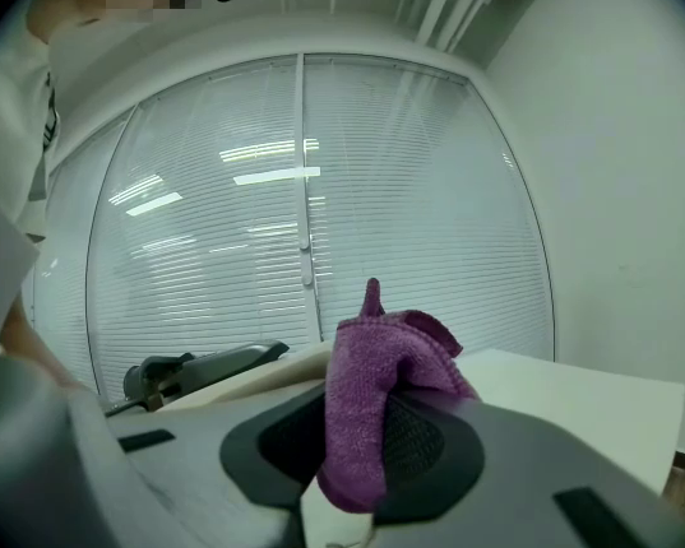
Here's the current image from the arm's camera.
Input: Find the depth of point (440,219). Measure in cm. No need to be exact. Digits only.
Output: 67
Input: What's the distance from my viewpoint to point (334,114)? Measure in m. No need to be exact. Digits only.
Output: 0.71
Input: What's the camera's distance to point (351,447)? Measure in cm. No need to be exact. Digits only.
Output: 7
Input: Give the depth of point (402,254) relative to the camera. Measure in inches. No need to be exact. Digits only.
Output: 25
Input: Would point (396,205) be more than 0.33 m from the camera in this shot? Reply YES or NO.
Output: YES
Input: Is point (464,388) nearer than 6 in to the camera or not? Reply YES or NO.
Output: YES
